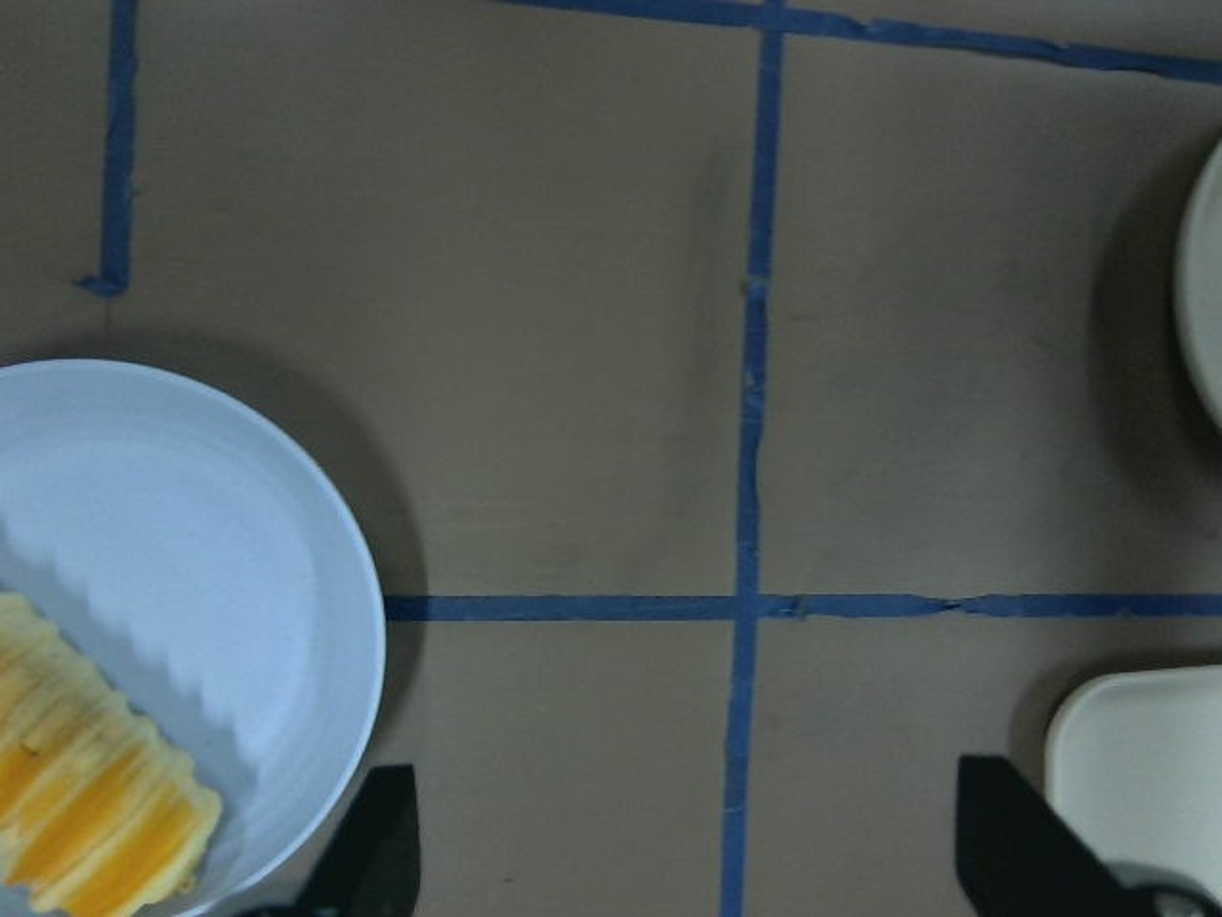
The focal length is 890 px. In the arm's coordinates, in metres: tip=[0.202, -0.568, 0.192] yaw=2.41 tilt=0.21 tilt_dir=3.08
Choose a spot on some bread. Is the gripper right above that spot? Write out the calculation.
Bread: at (107, 820)
Spot straight below the gripper: (564, 614)
Gap right in the picture ≈ -0.154 m
Gap up in the picture ≈ -0.054 m
Picture right, in the arm's axes = (cos(yaw), sin(yaw)) = (cos(2.41), sin(2.41)) = (-0.744, 0.668)
Picture up, in the arm's axes = (-sin(yaw), cos(yaw)) = (-0.668, -0.744)
Move = gap right * picture right + gap up * picture up = -0.154 * (-0.744, 0.668) + (-0.054) * (-0.668, -0.744) = (0.151, -0.063) m
New position = tip + move = (0.202, -0.568) + (0.151, -0.063) = (0.353, -0.631) m
Distance to move = sqrt(0.151^2 + (-0.063)^2) = 0.164 m
Lined up (within 0.02 m)? 0.164 >= 0.02, so no
